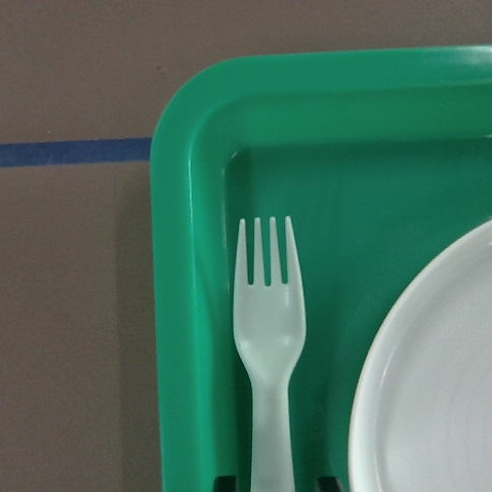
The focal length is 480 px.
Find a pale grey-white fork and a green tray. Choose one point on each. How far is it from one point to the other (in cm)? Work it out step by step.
Pale grey-white fork: at (269, 312), depth ≈ 17.0 cm
Green tray: at (390, 151), depth ≈ 19.3 cm
Difference across the image ≈ 8.0 cm
Depth difference = 19.3 - 17.0 = 2.3 cm
Straight-line distance = √(difference across the image² + depth difference²) = √(8.0² + 2.3²) = 8.3 cm
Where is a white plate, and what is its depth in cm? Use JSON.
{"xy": [462, 407], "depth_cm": 18.1}
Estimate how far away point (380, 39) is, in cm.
19.9
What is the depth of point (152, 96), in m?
0.20
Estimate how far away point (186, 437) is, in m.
0.16
